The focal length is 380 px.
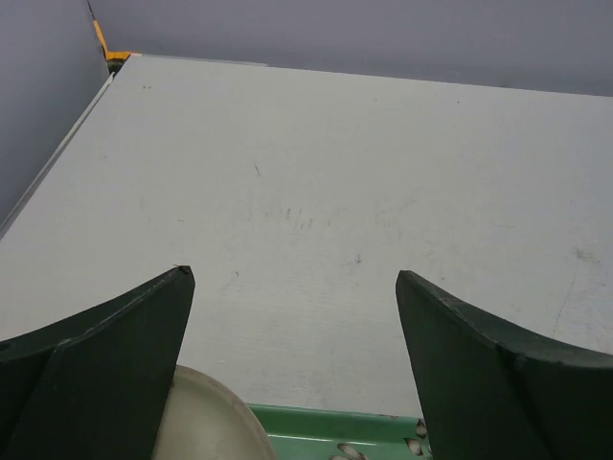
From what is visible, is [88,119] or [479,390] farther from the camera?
[88,119]

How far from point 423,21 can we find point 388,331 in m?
0.376

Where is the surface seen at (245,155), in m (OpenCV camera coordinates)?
(-0.058, -0.078, 0.373)

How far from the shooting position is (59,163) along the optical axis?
355 millimetres

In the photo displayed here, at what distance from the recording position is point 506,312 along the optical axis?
27.7cm

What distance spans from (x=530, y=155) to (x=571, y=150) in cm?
5.1

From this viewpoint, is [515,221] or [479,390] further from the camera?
[515,221]

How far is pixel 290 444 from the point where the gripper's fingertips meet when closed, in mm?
123

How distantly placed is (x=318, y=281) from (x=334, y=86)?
0.907 ft

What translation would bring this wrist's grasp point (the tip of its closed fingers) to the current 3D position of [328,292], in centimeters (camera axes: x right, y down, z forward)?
(2.2, 2.6, 13.2)

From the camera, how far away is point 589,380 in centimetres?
4.8

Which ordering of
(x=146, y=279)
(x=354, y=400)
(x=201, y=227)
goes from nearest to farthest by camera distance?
(x=354, y=400) < (x=146, y=279) < (x=201, y=227)

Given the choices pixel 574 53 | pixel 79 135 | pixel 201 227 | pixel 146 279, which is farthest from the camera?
pixel 574 53

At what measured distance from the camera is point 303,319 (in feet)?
0.877

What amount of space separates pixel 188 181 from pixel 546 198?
1.108 ft

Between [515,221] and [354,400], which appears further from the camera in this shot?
[515,221]

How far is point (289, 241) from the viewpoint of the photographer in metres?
0.310

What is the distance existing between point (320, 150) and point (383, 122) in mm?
90

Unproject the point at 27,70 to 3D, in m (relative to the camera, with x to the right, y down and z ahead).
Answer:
(-0.272, -0.160, 0.365)

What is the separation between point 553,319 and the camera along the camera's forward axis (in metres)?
0.275

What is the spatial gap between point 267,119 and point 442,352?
35.9cm

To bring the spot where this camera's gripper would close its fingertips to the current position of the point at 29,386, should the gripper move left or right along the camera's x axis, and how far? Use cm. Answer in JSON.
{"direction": "left", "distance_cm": 4.2}

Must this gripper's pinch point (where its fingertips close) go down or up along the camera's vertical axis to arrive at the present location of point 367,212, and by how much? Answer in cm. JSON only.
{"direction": "up", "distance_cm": 3.7}

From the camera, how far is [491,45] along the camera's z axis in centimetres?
45.7

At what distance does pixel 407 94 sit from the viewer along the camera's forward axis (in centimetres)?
45.7

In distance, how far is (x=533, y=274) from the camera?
0.300 m

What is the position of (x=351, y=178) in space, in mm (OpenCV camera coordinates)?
(44, -53, 359)
